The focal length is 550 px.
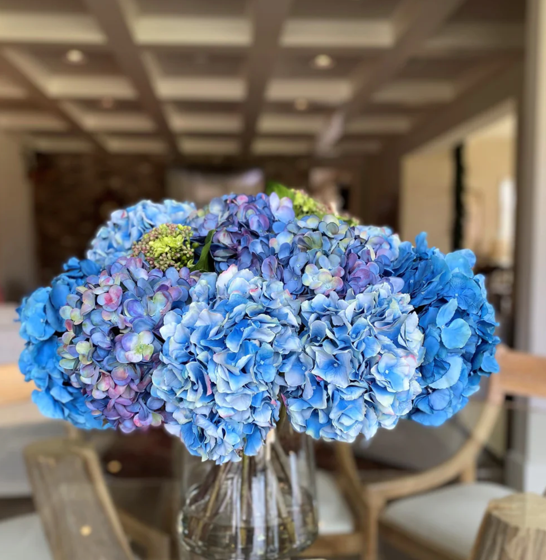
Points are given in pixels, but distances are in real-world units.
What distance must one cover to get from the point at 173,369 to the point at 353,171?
29.4ft

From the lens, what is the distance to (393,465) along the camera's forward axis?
4.85ft

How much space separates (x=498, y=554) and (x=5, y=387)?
1.12 meters

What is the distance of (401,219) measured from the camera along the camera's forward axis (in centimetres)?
710

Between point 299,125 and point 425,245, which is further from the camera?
point 299,125

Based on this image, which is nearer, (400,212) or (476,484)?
(476,484)

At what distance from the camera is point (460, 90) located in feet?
17.3

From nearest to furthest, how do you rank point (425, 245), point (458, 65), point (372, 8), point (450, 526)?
1. point (425, 245)
2. point (450, 526)
3. point (372, 8)
4. point (458, 65)

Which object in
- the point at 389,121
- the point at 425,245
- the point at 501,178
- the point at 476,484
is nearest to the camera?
the point at 425,245

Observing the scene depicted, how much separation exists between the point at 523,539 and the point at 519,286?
2.93m

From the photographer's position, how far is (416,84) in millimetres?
5313

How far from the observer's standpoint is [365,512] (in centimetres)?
127

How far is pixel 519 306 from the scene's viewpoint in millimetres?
2911

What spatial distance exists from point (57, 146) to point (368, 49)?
6.19 m

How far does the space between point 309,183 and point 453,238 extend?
3462mm

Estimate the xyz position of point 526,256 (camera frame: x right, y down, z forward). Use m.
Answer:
(1.27, -0.12, 2.75)

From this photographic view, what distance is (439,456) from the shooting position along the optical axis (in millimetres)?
1542

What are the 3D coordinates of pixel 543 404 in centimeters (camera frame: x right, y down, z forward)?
(133, 61, 269)

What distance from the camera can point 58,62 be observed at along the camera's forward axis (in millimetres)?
4917

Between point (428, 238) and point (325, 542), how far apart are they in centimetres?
63

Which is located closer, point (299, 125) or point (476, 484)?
point (476, 484)

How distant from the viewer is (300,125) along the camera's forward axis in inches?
274

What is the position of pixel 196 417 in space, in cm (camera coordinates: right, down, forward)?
(-7, 13, 51)
